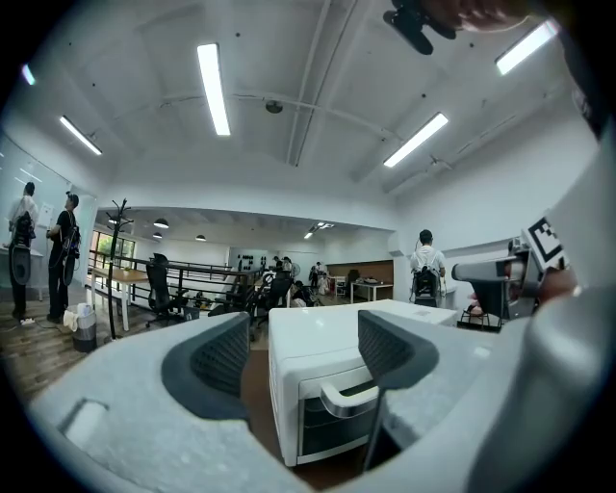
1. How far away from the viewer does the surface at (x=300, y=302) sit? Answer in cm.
317.1 cm
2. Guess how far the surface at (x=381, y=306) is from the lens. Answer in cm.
37.2 cm
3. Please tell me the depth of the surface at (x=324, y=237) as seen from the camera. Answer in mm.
5008 mm
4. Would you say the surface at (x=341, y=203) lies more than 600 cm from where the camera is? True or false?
False
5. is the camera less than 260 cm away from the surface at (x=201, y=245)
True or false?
False
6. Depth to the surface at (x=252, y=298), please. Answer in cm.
233.4 cm
